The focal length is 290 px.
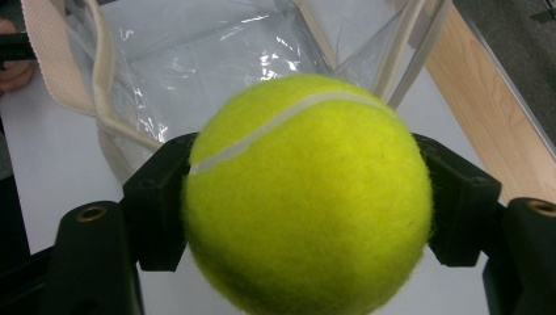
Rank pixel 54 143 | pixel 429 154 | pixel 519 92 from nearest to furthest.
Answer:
pixel 429 154, pixel 54 143, pixel 519 92

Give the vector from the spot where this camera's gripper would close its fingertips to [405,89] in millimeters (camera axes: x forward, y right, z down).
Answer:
(110, 92, -62)

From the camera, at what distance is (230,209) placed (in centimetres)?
6.9

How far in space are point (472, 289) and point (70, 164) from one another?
46.0 cm

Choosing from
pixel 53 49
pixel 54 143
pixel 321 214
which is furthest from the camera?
pixel 54 143

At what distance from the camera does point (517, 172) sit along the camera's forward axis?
1.078 ft

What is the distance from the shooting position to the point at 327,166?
66 mm

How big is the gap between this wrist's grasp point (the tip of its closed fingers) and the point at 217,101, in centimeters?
24.8

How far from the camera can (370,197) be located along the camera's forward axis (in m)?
0.066

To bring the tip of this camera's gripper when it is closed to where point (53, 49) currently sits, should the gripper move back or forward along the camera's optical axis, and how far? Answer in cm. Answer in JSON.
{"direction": "forward", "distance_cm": 6.2}

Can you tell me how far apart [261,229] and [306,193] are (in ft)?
0.043

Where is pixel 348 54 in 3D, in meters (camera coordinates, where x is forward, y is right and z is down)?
(0.345, 0.087, -0.126)

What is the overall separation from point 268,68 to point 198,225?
11.75 inches

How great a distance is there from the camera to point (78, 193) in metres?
0.314

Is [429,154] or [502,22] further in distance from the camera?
[502,22]

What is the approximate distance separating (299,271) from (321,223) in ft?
0.039

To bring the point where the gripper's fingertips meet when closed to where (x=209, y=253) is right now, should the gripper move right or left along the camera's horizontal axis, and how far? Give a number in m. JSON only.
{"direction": "left", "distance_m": 0.026}

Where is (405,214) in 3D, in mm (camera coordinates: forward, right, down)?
(69, 31, 14)

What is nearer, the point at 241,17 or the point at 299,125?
the point at 299,125

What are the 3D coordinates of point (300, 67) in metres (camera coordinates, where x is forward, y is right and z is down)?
(0.344, 0.029, -0.110)

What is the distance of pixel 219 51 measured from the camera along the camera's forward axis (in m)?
0.350

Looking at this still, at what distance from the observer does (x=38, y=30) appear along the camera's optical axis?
17.2cm

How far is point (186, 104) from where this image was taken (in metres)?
0.335

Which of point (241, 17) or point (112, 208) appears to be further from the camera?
point (241, 17)

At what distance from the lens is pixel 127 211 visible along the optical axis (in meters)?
0.073

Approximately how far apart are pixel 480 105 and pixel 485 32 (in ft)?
3.605

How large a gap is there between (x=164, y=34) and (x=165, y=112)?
0.105m
